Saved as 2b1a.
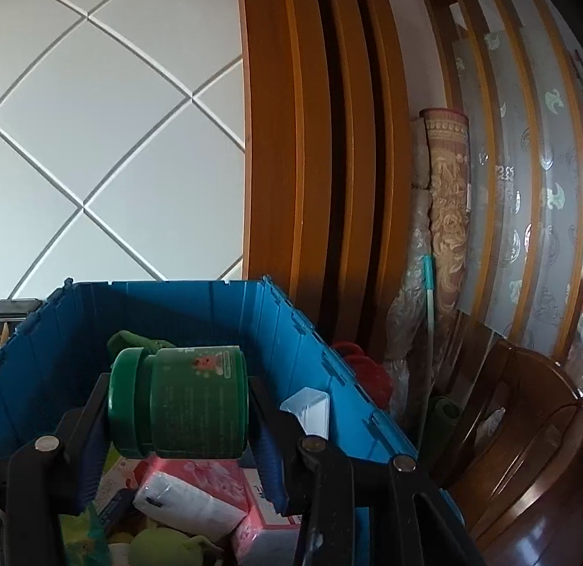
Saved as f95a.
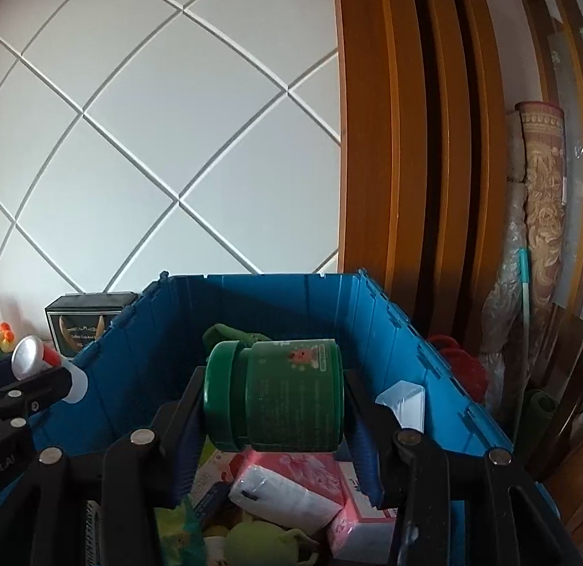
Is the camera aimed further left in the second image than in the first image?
yes
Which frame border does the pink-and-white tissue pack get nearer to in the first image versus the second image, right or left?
left
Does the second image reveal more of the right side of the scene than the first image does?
no
